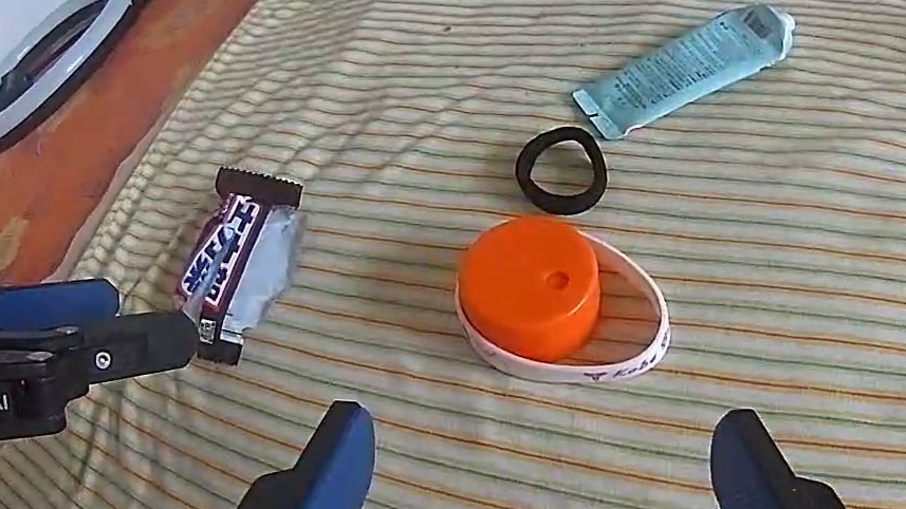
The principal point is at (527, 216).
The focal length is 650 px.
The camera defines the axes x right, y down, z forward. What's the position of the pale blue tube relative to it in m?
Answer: (0.094, -0.089, 0.265)
